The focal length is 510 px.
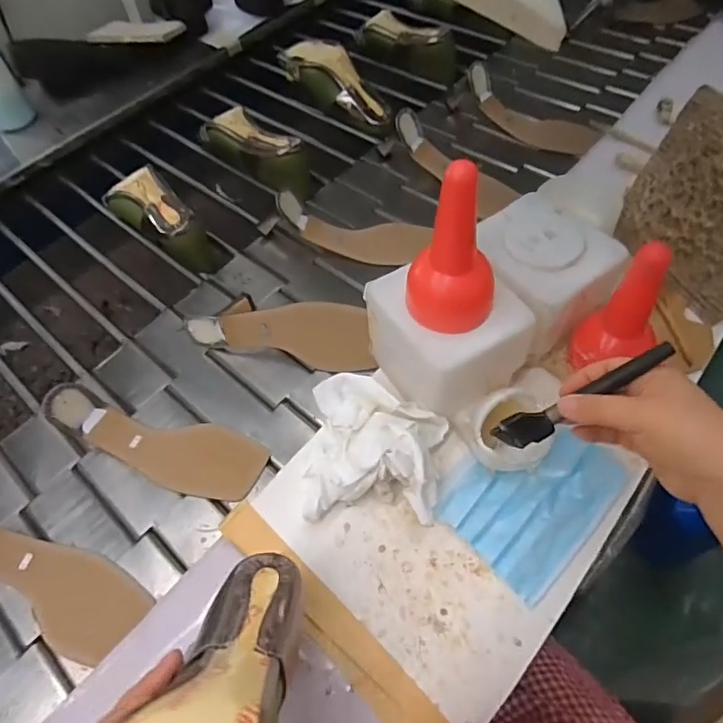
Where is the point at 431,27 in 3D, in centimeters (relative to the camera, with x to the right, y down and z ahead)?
(12.1, -57.8, 87.7)

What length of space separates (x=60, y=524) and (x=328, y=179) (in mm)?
590

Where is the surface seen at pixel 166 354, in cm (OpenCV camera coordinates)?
(-24.6, -0.9, 63.7)

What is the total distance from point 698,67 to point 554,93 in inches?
8.35

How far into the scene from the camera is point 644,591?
103.2 cm

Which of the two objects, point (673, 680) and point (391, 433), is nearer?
point (391, 433)

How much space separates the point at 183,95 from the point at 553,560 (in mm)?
983

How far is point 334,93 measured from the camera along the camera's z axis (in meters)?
0.848

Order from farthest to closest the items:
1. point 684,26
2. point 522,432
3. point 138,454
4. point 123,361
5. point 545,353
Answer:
1. point 684,26
2. point 123,361
3. point 138,454
4. point 545,353
5. point 522,432

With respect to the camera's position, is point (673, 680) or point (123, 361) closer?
point (123, 361)

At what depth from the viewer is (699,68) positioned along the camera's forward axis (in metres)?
0.700

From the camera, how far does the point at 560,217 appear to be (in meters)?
0.469

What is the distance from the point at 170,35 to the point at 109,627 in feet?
3.120

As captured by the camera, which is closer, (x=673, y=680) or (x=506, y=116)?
(x=673, y=680)

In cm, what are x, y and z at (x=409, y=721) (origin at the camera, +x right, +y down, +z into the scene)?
(3.5, 26.3, 37.0)

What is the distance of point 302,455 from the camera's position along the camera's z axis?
481 mm

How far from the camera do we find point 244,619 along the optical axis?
32.3cm

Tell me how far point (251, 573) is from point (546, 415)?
0.249m

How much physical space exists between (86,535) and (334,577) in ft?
0.903

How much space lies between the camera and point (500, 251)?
454 mm

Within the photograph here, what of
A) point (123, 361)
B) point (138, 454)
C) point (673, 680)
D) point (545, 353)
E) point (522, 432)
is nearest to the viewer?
point (522, 432)

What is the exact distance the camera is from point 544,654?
548 mm

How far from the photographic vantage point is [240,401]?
0.585 meters
